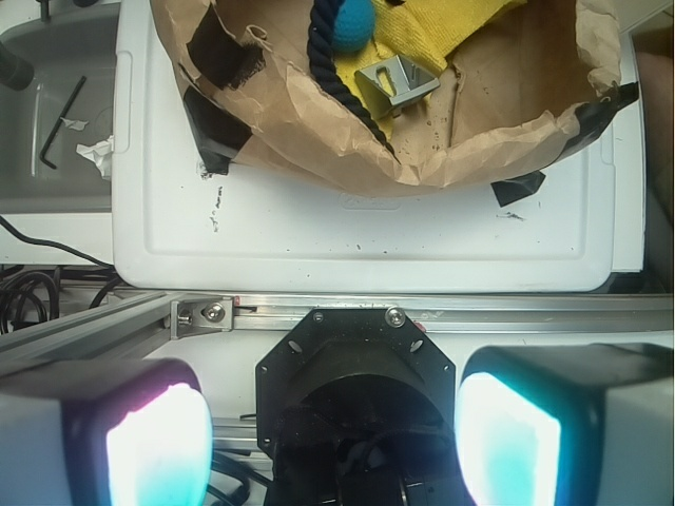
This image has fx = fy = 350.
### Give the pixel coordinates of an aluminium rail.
(423, 313)

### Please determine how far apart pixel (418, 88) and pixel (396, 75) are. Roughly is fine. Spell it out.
eighteen millimetres

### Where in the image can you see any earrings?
no earrings in this image

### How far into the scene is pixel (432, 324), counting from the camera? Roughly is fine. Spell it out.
two hundred sixty-three millimetres

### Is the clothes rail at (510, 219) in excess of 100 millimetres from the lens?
not in this picture

